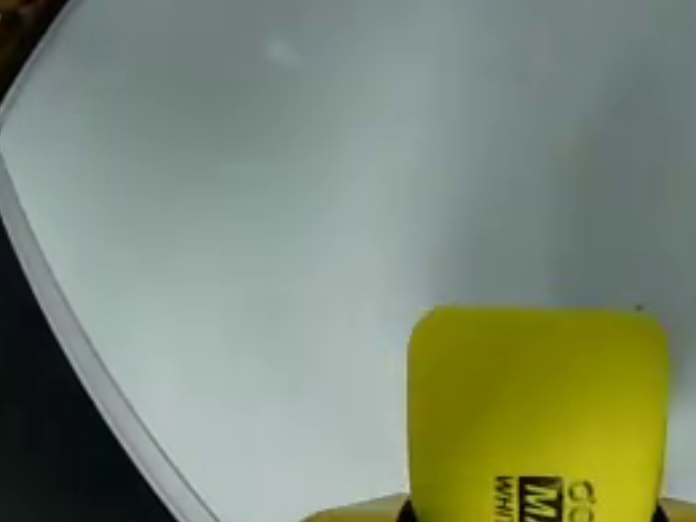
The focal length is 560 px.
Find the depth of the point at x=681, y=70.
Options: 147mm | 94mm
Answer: 147mm
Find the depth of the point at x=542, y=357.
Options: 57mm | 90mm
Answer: 90mm
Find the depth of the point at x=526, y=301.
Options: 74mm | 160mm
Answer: 160mm
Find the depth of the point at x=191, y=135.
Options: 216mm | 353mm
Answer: 216mm
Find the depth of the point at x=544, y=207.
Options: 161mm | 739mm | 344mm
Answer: 161mm
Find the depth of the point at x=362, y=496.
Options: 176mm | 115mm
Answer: 176mm
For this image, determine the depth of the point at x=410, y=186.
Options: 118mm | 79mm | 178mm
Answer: 178mm
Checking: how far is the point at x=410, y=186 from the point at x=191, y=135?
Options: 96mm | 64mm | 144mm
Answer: 96mm
